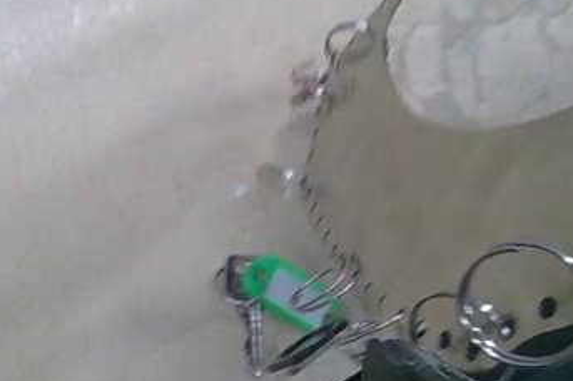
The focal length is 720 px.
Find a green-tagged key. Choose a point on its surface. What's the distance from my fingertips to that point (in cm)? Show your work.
Where the fingertips would meet: pixel (157, 353), depth ≈ 14.8 cm
Green-tagged key: pixel (276, 278), depth ≈ 31.6 cm
Forward = object depth − fingertip depth = 31.6 − 14.8 = 16.8 cm
Right of the fingertips ≈ 4.3 cm
Down from the fingertips ≈ -0.5 cm
Distance = √(forward² + right² + down²) = √(16.8² + 4.3² + (-0.5)²) = 17.3 cm
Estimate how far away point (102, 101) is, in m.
0.315
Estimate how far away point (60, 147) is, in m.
0.304
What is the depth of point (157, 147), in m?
0.317
